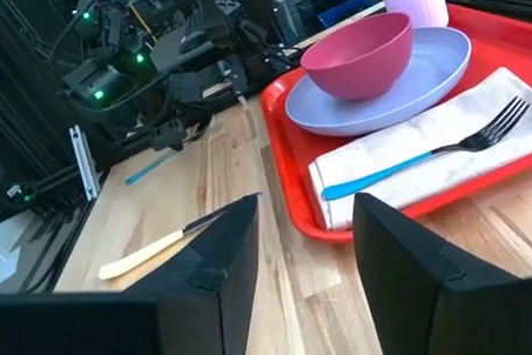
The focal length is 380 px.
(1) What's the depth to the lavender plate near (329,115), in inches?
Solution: 20.4 in
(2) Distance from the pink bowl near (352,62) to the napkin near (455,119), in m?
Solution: 0.126 m
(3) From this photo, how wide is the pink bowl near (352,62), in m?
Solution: 0.124 m
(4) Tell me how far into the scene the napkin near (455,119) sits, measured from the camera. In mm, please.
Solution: 394 mm
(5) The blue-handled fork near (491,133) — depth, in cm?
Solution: 35.3 cm
